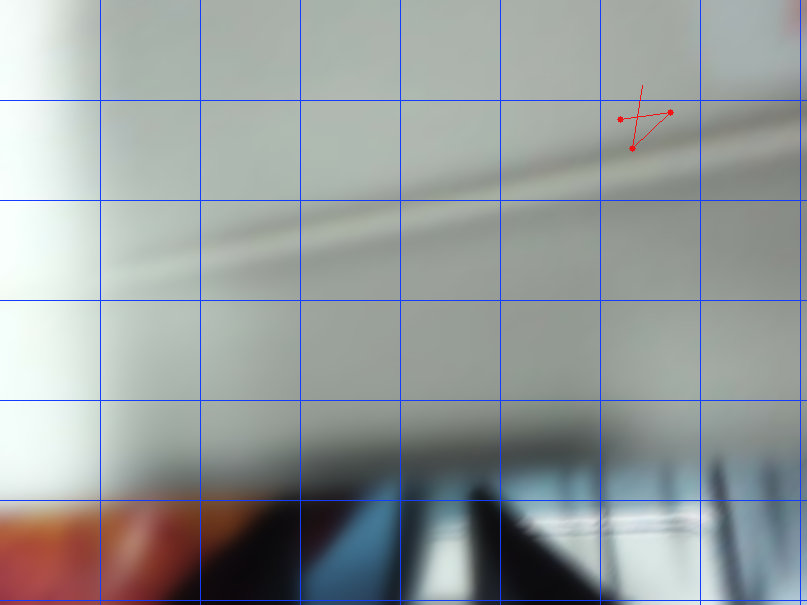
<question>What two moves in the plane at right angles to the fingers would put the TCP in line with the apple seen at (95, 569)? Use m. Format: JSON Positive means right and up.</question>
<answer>{"right_m": -0.046, "up_m": -0.012}</answer>
